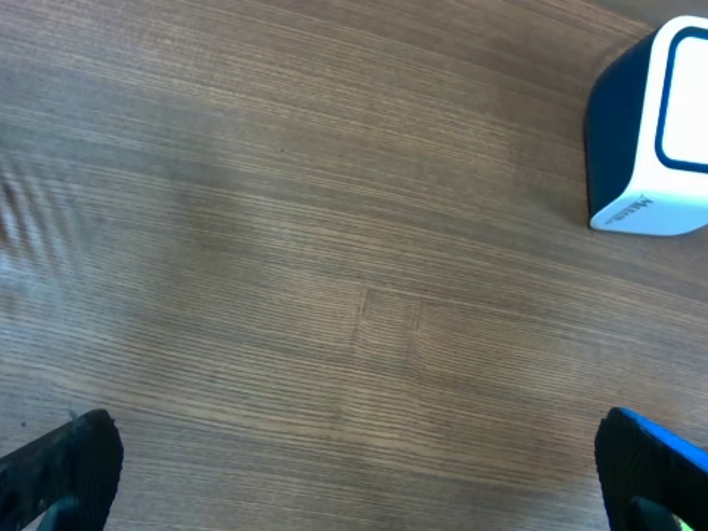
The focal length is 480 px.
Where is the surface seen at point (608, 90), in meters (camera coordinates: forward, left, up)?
(0.322, -0.174, 0.119)

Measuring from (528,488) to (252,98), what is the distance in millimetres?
304

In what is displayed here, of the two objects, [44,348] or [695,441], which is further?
[695,441]

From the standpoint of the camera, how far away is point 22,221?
0.884ft

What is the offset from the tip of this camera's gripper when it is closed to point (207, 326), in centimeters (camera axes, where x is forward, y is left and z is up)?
(18.2, 8.5, -0.1)

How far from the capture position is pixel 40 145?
0.280 metres

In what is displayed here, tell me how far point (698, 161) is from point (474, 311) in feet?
0.541

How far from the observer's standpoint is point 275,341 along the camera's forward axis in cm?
28.3

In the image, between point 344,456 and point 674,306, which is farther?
point 674,306

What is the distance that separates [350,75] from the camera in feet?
1.081

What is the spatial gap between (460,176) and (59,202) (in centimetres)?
25.0

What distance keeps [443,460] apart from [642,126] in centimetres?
23.5

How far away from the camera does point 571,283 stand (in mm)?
331

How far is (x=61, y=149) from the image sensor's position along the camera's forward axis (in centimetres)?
28.2

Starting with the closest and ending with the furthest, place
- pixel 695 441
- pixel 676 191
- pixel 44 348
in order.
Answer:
pixel 44 348
pixel 676 191
pixel 695 441

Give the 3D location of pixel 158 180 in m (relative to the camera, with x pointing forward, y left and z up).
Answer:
(0.289, 0.117, 0.051)

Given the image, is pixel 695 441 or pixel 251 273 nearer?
pixel 251 273

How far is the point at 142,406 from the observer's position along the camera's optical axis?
26.2 cm

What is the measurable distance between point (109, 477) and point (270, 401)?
0.611 feet

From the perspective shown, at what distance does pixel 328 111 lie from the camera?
0.321 meters

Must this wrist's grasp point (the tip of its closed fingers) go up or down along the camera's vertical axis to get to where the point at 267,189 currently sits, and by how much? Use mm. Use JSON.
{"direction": "up", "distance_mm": 82}

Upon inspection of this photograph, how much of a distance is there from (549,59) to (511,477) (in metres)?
0.305

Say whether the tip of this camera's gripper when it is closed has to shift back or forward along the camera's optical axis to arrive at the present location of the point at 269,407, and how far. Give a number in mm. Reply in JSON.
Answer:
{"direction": "forward", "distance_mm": 180}

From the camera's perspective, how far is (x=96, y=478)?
0.290 feet

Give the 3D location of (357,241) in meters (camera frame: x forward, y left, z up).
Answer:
(0.306, -0.002, 0.015)

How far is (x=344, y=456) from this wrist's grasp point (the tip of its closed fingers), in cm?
19.8

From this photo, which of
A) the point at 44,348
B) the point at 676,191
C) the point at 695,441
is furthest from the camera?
the point at 695,441
